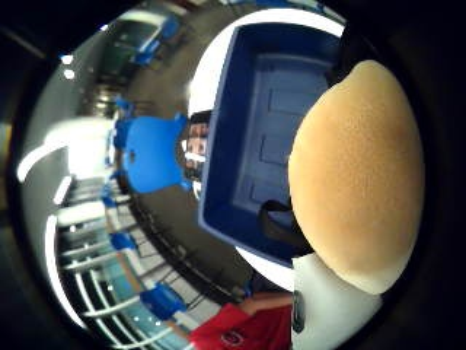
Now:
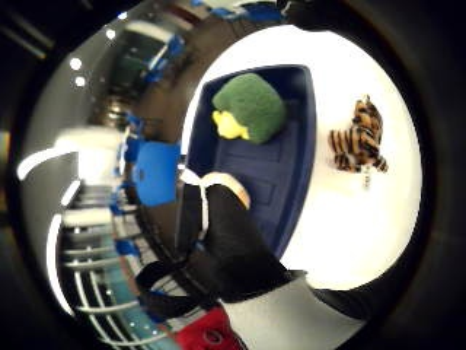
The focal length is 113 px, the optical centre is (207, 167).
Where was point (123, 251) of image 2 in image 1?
[119, 245]
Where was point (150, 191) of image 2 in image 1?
[145, 177]
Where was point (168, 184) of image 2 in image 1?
[166, 167]
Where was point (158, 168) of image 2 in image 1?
[153, 148]
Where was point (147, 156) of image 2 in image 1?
[140, 135]
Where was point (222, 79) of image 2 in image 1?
[263, 23]
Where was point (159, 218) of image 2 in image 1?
[154, 206]
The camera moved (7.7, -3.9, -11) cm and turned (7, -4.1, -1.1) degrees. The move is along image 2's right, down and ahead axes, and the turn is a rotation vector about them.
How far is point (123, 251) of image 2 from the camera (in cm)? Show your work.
In image 1: (119, 245)
Lens distortion: too large to triangulate
Depth by eye ≈ 116.1 cm
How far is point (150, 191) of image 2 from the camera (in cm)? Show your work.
In image 1: (145, 177)
Lens distortion: small
Without the rotation = (145, 177) rotated by (-7, 4.1, 1.1) degrees = (154, 189)
Shift in x = 154 - 150 = 4 px, too small to triangulate
Depth by eye ≈ 68.4 cm
